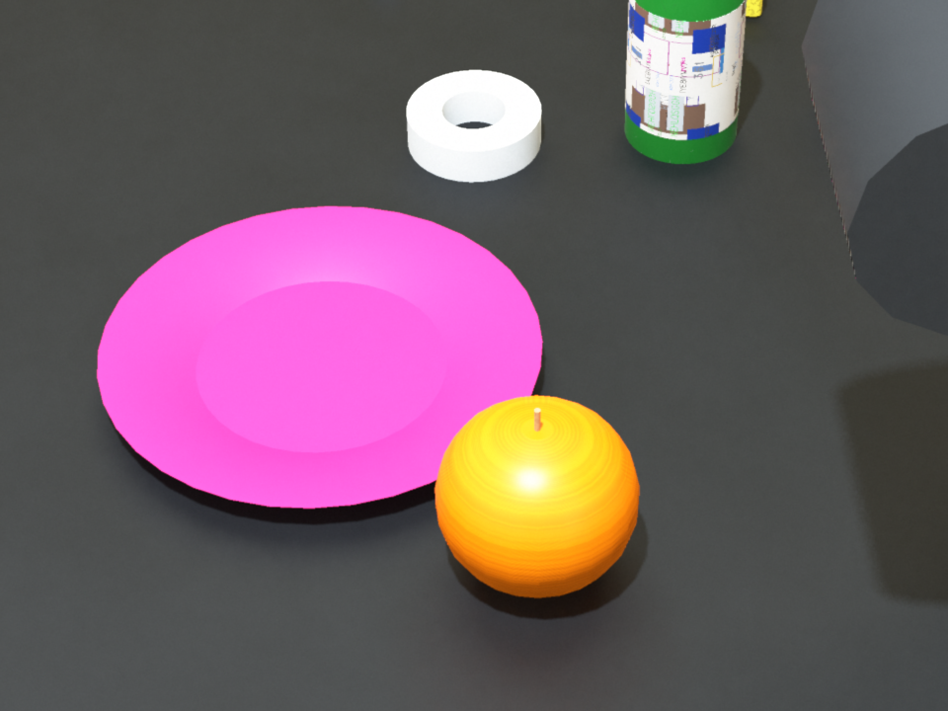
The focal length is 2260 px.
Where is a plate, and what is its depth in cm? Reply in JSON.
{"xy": [315, 355], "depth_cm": 101.3}
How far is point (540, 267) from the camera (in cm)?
106.1
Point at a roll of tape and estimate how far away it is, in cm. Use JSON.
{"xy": [474, 146], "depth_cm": 109.9}
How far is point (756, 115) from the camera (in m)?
1.15
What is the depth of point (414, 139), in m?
1.11
